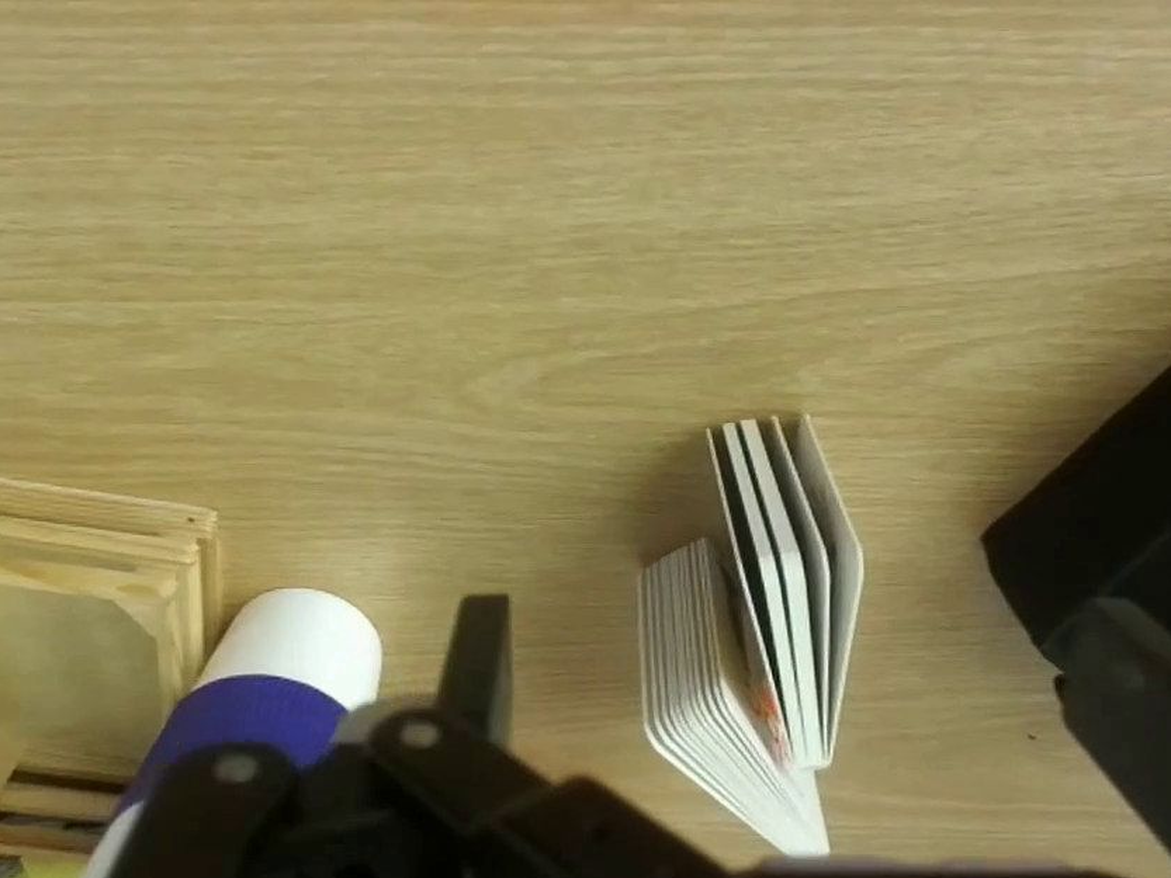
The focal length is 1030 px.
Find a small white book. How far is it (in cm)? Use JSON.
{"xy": [751, 594], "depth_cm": 34.2}
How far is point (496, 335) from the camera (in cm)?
38.1
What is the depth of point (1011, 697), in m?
0.48
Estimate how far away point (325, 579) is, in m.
0.44
